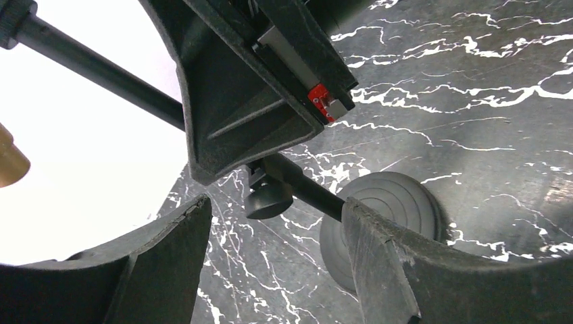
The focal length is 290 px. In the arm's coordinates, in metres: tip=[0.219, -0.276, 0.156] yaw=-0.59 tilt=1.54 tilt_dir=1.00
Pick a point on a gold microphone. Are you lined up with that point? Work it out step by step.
Gold microphone: at (15, 162)
Going straight down, the gripper lands at: (287, 205)
Offset right in the image ~ -0.109 m
Offset up in the image ~ 0.024 m
Image right, in the arm's axes = (cos(yaw), sin(yaw)) = (cos(-0.59), sin(-0.59)) = (0.831, -0.556)
Image up, in the arm's axes = (-sin(yaw), cos(yaw)) = (0.556, 0.831)
Move = offset right * image right + offset up * image up = -0.109 * (0.831, -0.556) + 0.024 * (0.556, 0.831) = (-0.077, 0.081) m
Goal = tip + move = (0.219, -0.276) + (-0.077, 0.081) = (0.142, -0.195) m
Distance to move = sqrt((-0.077)**2 + 0.081**2) = 0.112 m
Lined up (within 0.02 m)? 0.112 >= 0.02, so no
